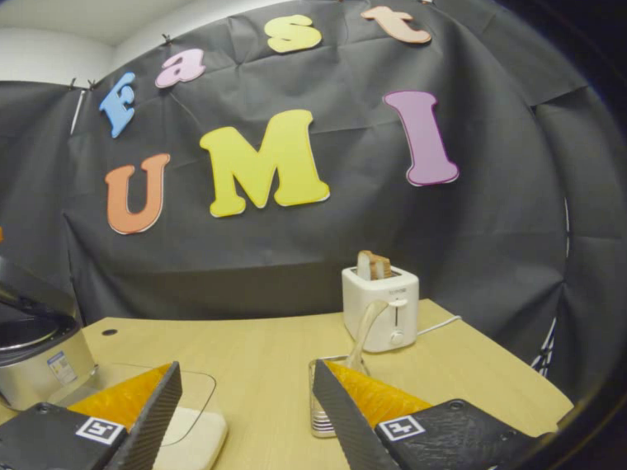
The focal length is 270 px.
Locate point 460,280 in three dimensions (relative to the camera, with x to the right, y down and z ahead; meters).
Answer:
(0.438, 0.128, 0.704)

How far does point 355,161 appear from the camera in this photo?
0.715 meters

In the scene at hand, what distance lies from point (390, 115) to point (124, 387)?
2.733 feet

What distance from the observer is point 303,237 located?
72.9cm

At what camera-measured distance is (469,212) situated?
0.687 metres

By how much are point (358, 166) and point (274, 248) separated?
1.124 feet

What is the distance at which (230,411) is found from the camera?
321mm

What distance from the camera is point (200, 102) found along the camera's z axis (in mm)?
744

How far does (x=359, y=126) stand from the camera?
2.340 feet

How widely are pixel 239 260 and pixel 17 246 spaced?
898 millimetres

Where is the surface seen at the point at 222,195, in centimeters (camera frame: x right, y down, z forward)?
(-25.2, -13.2, 74.1)

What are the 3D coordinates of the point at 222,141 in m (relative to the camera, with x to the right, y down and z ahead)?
(-0.250, -0.324, 0.738)

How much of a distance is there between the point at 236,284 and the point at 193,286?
0.462ft

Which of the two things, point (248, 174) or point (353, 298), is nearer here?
point (353, 298)

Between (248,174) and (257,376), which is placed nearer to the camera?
(257,376)

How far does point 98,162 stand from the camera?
72.6cm

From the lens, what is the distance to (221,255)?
739 millimetres

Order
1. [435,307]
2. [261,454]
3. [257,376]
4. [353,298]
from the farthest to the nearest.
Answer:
[435,307] > [353,298] > [257,376] > [261,454]

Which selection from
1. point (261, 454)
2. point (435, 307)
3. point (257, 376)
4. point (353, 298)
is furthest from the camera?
point (435, 307)

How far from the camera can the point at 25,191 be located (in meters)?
0.598

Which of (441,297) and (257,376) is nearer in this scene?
(257,376)

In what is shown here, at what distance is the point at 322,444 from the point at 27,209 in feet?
4.031

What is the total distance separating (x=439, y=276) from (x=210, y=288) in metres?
0.673
